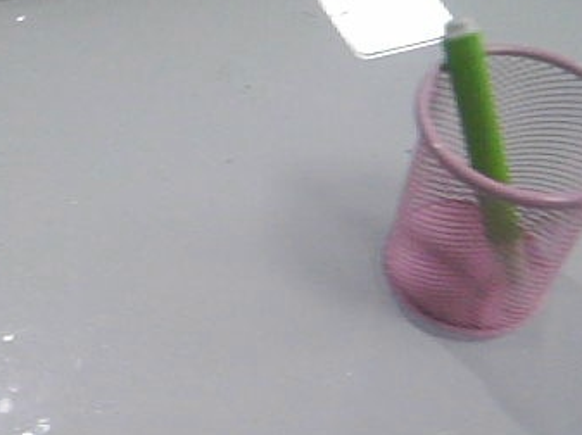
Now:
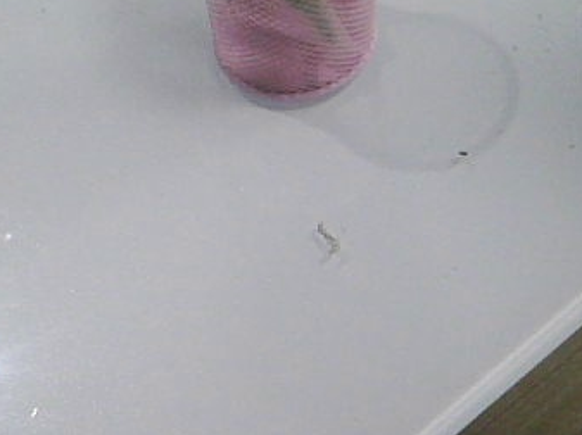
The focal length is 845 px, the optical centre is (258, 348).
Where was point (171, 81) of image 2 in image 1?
[333, 271]
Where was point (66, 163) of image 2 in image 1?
[206, 315]
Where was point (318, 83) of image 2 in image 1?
[480, 324]
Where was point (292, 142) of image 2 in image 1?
[440, 373]
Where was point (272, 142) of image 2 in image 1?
[419, 366]
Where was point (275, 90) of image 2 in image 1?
[435, 315]
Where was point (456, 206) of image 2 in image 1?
out of view
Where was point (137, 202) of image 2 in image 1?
[267, 380]
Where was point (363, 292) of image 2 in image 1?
out of view
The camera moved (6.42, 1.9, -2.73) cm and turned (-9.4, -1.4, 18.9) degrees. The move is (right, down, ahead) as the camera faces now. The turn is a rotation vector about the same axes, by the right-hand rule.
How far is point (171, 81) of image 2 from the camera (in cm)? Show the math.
In image 1: (333, 271)
Lens distortion: small
With the camera's turn undone = (333, 271) rotated by (9.4, 1.4, -18.9) degrees = (303, 105)
Shift in x = 303 − 171 = 132 px
Pixels from centre = 303 − 258 = 45 px
Depth = (focal length × move right − pixels from centre × move ahead) ÷ shift = (845 × 6.42 − 45 × (-2.73)) ÷ 132 = (5424.9 − (-122.85)) ÷ 132 = 5547.75 ÷ 132 = 42.0 cm
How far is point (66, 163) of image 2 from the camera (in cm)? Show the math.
In image 1: (206, 315)
Lens distortion: small
With the camera's turn undone = (206, 315) rotated by (9.4, 1.4, -18.9) degrees = (195, 192)
Shift in x = 195 − 66 = 129 px
Pixels from centre = 195 − 258 = -63 px
Depth = (focal length × move right − pixels from centre × move ahead) ÷ shift = (845 × 6.42 − (-63) × (-2.73)) ÷ 129 = (5424.9 − 171.99) ÷ 129 = 5252.91 ÷ 129 = 40.7 cm
